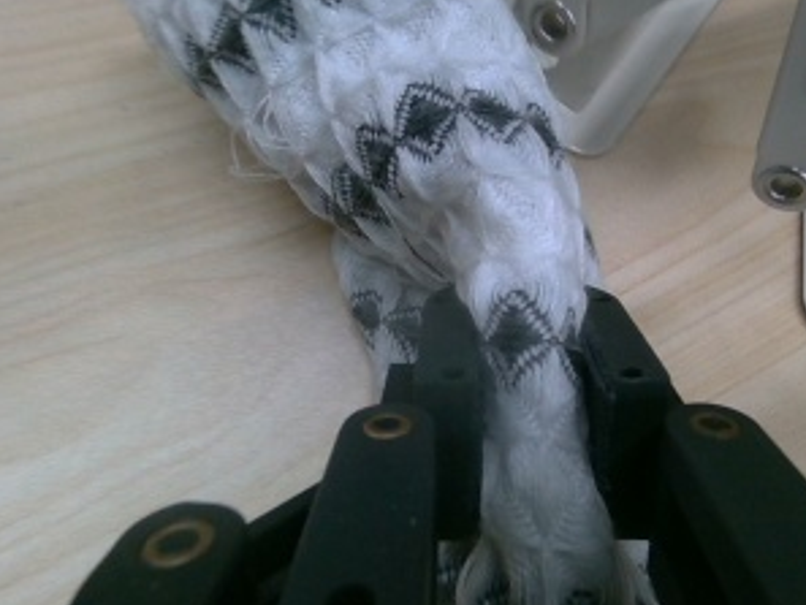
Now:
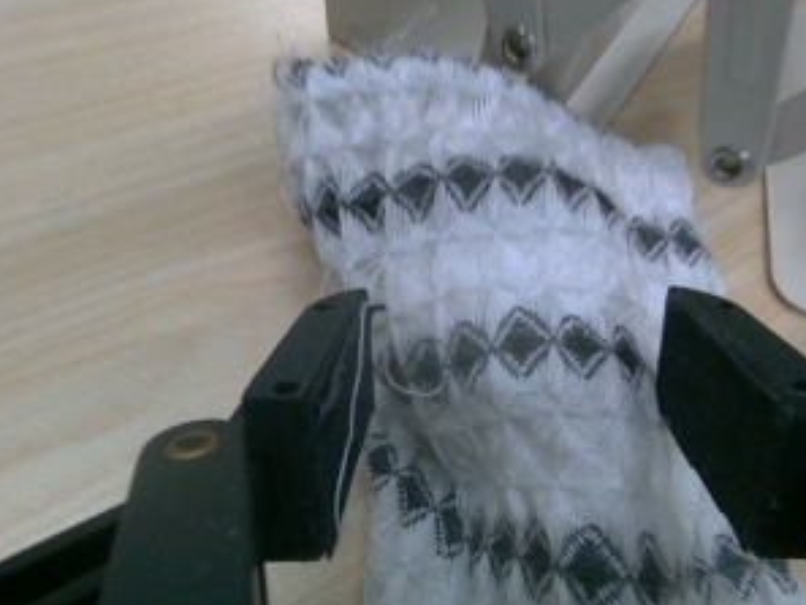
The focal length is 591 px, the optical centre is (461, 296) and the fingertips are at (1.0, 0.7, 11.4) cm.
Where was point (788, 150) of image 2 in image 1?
out of view
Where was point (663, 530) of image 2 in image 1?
out of view
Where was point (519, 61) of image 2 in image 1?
[554, 40]
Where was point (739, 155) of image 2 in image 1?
[801, 176]
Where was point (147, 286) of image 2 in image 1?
[101, 276]
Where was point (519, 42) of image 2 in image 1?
[555, 17]
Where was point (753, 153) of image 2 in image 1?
out of view
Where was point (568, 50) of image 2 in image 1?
[614, 33]
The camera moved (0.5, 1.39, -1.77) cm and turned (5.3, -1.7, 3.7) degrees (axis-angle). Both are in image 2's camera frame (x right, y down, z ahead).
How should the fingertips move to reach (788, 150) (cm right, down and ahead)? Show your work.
Match in image 1: out of view, so can't triangulate
Estimated depth: about 12.2 cm
Right of the camera = (x - centre x) * depth / focal length = (788 - 461) * 12.2 / 591 = 6.8 cm
Down from the camera = (y - centre y) * depth / focal length = (150 - 296) * 12.2 / 591 = -3.0 cm
From the fingertips = (right, down, depth) - fingertips = (6.8, -3.0, 12.2) - (1.0, 0.7, 11.4) = (5.8, -3.7, 0.8) cm
Between the fingers? no
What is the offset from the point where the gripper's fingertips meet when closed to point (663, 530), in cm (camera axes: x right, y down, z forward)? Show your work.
Match in image 1: out of view, so can't triangulate
Estimated depth: about 8.4 cm
Right of the camera = (x - centre x) * depth / focal length = (663 - 461) * 8.4 / 591 = 2.9 cm
Down from the camera = (y - centre y) * depth / focal length = (530 - 296) * 8.4 / 591 = 3.3 cm
From the fingertips = (right, down, depth) - fingertips = (2.9, 3.3, 8.4) - (1.0, 0.7, 11.4) = (1.9, 2.6, -3.0) cm
Between the fingers? maybe
